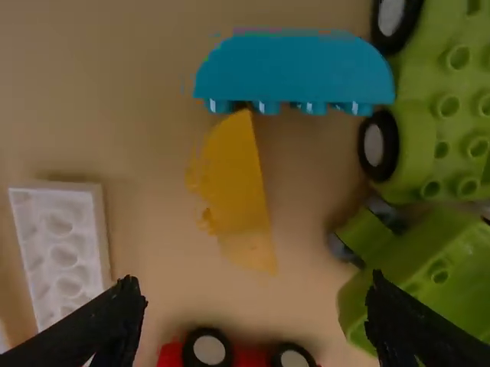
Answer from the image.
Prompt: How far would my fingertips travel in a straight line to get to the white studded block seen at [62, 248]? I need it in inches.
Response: 3.8 inches.

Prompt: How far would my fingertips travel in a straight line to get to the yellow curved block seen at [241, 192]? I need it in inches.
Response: 1.4 inches.

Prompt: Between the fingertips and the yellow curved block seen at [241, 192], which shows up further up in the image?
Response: The yellow curved block seen at [241, 192].

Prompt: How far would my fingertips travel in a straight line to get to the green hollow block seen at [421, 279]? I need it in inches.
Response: 2.6 inches.

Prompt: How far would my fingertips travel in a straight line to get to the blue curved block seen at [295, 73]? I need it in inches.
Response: 2.8 inches.

